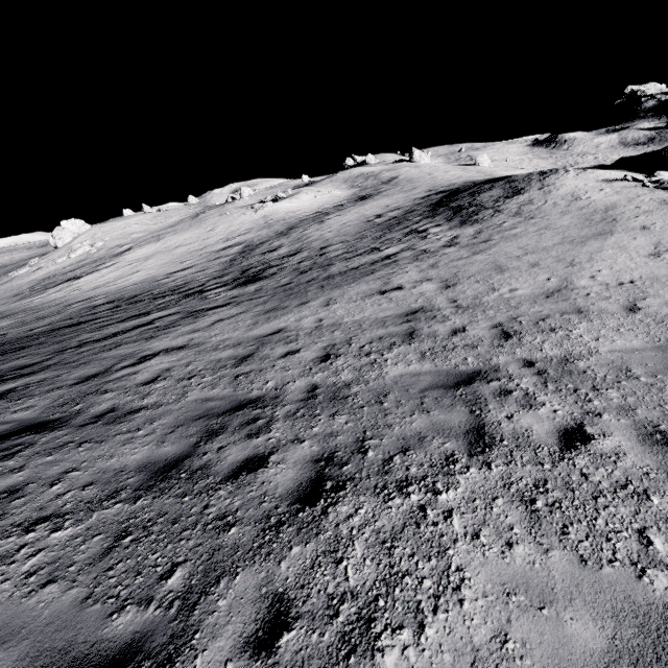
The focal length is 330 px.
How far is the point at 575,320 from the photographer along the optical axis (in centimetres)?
771

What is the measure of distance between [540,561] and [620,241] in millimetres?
13785

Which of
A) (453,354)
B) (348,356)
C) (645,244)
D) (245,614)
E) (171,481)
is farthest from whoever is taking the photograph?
(645,244)

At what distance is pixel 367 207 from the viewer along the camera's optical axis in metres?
32.7

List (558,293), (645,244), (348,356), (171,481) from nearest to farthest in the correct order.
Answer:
1. (171,481)
2. (348,356)
3. (558,293)
4. (645,244)

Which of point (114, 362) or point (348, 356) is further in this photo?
point (114, 362)

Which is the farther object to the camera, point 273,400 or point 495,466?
point 273,400

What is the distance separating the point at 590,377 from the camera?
559 centimetres

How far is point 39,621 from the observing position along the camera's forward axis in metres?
2.67

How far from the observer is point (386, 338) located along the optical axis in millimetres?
8266

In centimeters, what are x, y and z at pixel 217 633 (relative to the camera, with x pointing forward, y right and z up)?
(242, -84, -216)

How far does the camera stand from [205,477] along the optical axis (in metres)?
4.21

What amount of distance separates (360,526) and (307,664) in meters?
1.12

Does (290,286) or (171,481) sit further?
(290,286)

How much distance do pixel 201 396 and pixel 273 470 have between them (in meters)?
3.32

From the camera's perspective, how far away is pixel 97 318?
1650 centimetres

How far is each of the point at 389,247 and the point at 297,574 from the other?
17017mm

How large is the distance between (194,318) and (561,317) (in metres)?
11.9

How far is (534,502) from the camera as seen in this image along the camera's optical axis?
10.8 feet

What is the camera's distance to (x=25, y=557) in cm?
331

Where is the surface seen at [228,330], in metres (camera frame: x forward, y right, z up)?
(10.88, -3.45, 0.12)

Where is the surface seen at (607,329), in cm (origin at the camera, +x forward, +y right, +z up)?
(720, 590, 10)

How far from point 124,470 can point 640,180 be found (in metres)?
26.5
